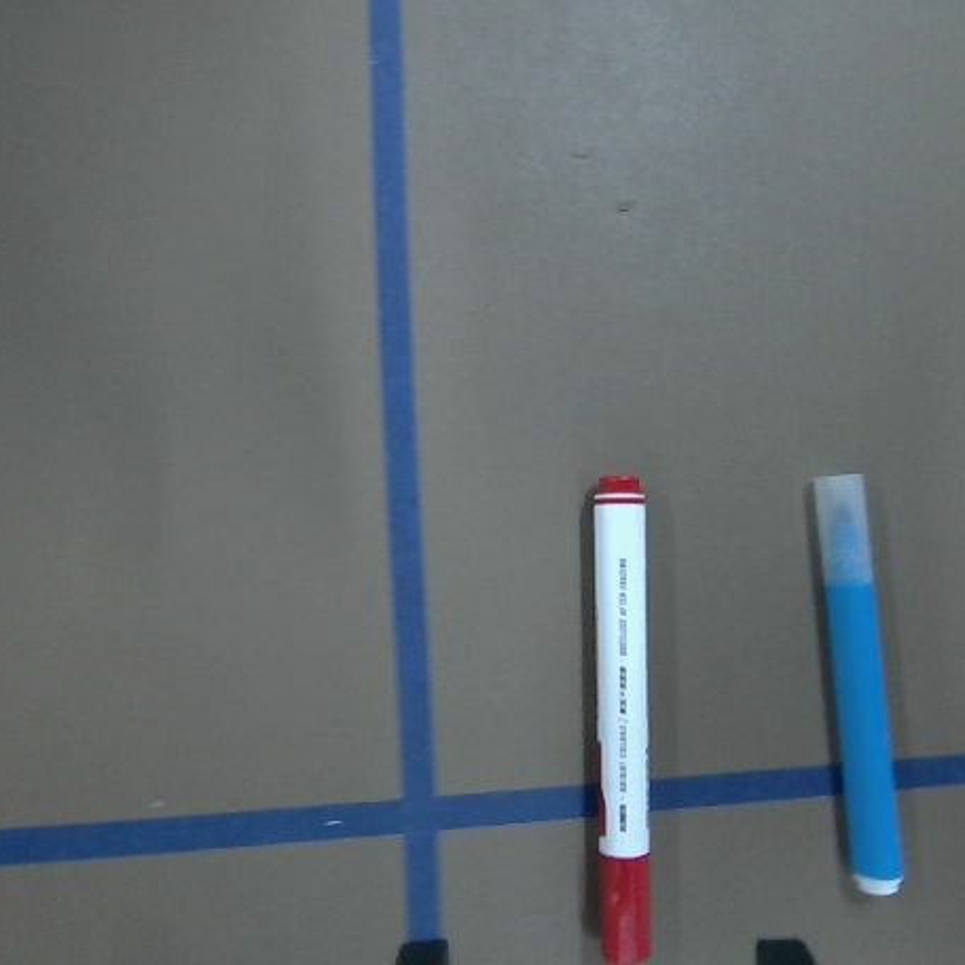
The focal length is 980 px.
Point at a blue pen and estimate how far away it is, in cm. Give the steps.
Pixel: (839, 494)
Endpoints: (838, 477), (879, 894)
Size in the image = √((879 − 838)² + (894 − 477)²) = 419 px
Physical size ≈ 13.1 cm
Distance = focal length × physical size ÷ size in the image = 980 × 13.1 ÷ 419 = 30.6 cm
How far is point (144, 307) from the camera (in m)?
0.29
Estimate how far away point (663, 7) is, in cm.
32.8
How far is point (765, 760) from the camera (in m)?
0.32
